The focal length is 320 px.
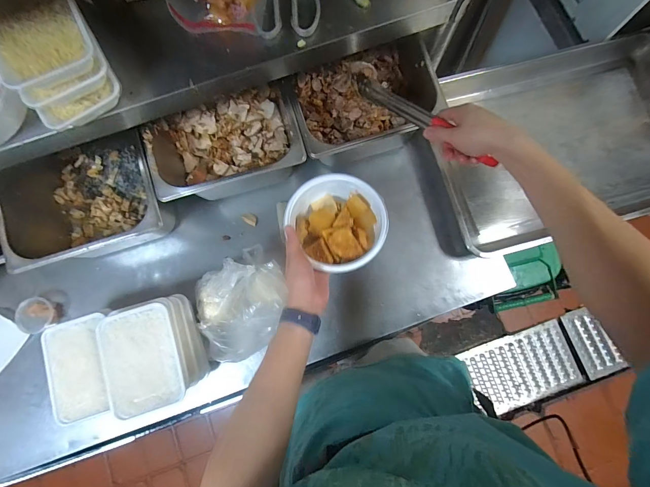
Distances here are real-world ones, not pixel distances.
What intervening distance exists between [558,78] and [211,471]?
98.0 cm

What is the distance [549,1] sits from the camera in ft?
2.682

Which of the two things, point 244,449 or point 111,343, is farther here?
point 111,343

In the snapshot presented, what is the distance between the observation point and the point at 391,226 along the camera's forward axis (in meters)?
0.681

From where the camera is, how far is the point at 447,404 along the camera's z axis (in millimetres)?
410

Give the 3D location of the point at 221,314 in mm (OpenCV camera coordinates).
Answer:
(-184, 125, 559)

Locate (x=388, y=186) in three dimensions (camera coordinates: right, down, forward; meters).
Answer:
(0.138, -0.125, 0.691)

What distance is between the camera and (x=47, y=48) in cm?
39.1

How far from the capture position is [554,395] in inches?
55.33

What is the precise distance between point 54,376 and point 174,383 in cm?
21.5

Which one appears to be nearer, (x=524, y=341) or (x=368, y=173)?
(x=368, y=173)

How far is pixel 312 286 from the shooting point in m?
0.475

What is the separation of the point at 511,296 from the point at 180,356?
3.122 ft

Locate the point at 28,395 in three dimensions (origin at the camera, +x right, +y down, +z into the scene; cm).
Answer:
(-60.0, 30.8, 63.8)

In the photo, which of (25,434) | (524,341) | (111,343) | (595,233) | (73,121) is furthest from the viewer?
(524,341)

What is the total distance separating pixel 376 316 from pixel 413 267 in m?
0.128

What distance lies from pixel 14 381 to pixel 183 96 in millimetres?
673

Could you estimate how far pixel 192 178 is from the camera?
62.9 cm

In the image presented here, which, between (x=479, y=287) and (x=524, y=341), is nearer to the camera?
(x=479, y=287)

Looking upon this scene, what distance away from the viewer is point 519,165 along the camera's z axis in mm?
380

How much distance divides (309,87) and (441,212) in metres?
0.392

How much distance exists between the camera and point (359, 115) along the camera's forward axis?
0.638m

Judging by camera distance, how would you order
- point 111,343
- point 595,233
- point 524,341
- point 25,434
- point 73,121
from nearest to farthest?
point 595,233 < point 73,121 < point 111,343 < point 25,434 < point 524,341
